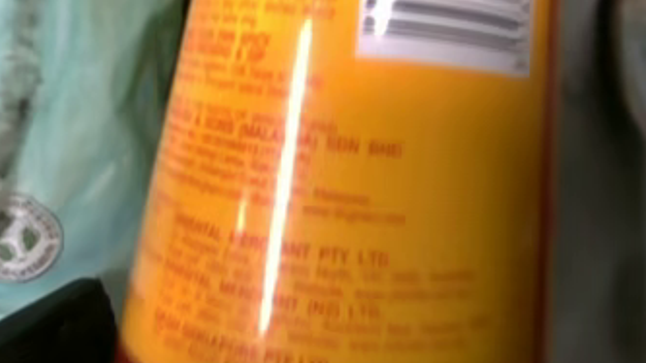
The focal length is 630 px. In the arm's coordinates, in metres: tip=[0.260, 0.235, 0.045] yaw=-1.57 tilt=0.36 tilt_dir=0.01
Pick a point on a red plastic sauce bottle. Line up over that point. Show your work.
Red plastic sauce bottle: pixel (334, 305)
Where the gripper would land: (401, 313)
Offset right in the picture ≈ -0.006 m
Offset up in the picture ≈ 0.014 m
Picture right, in the arm's axes = (cos(yaw), sin(yaw)) = (cos(-1.57), sin(-1.57)) = (0.001, -1.000)
Picture up, in the arm's axes = (-sin(yaw), cos(yaw)) = (1.000, 0.001)
Move = offset right × picture right + offset up × picture up = -0.006 × (0.001, -1.000) + 0.014 × (1.000, 0.001) = (0.014, 0.006) m
Goal = tip + move = (0.260, 0.235) + (0.014, 0.006) = (0.274, 0.241) m
Distance to move = √(0.014² + 0.006²) = 0.015 m
Already lined up (within 0.02 m)? 0.015 < 0.02, so yes
